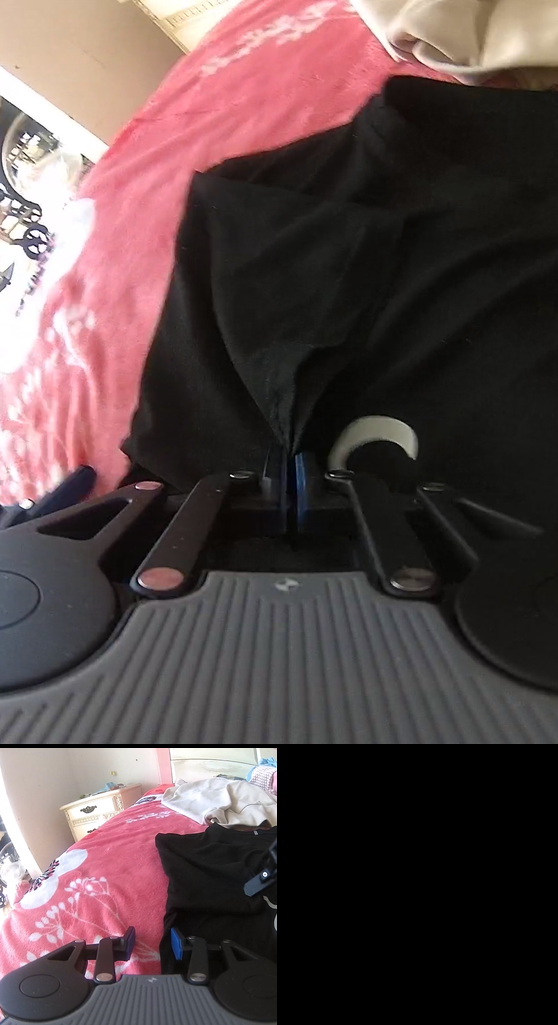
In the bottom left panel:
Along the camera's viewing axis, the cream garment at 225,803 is 37 cm out.
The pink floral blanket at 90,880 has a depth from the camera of 25 cm.
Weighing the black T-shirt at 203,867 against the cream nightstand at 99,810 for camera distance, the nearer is the black T-shirt.
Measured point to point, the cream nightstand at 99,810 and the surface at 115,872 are 95 cm apart.
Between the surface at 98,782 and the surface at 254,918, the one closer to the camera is the surface at 254,918.
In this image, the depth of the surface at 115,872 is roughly 26 cm.
